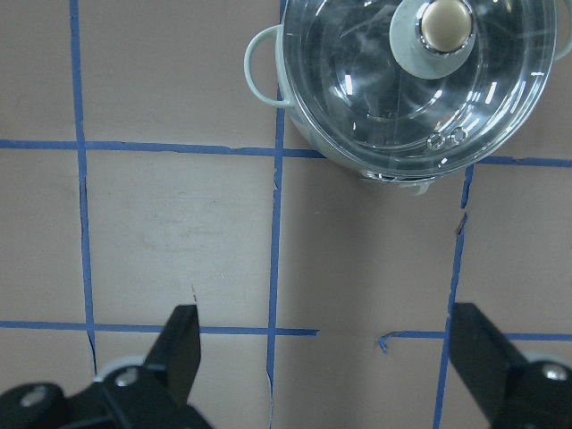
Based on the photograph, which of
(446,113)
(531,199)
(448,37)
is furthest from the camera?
(531,199)

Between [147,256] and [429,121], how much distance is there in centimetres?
37.7

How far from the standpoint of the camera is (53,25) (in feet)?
1.556

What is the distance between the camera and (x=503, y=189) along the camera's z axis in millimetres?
529

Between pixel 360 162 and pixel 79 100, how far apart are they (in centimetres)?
34.2

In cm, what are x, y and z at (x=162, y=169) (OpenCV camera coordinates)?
(-16.0, -5.3, 51.0)

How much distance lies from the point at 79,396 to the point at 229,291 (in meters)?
0.448

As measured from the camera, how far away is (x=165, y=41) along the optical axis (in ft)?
1.582

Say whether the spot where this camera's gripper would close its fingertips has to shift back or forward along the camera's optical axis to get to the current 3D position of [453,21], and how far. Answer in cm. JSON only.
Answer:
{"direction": "forward", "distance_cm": 14.2}

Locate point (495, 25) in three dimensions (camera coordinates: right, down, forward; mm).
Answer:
(191, -177, 394)

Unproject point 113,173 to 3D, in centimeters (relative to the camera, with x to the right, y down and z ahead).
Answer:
(-22.0, -4.8, 51.0)

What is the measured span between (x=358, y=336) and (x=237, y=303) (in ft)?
0.554

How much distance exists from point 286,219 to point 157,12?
28.3 centimetres

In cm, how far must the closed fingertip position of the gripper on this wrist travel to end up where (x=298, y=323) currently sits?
41.1

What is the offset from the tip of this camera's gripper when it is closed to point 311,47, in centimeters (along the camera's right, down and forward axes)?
(0.6, -19.4, 23.5)

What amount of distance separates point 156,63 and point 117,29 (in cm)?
5.7

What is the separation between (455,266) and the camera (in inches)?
21.54

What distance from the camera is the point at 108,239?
0.526 metres

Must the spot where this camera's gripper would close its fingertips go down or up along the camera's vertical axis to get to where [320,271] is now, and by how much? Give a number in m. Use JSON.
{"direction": "down", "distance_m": 0.037}

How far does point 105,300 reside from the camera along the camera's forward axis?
542 mm

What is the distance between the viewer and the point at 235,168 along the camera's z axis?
0.514m

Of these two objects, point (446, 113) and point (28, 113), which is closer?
point (446, 113)

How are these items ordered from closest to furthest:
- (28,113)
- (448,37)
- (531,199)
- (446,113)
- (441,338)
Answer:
(448,37) → (446,113) → (28,113) → (531,199) → (441,338)

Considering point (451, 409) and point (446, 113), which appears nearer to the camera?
point (446, 113)

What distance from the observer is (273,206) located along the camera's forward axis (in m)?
0.524

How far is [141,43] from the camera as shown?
1.580ft
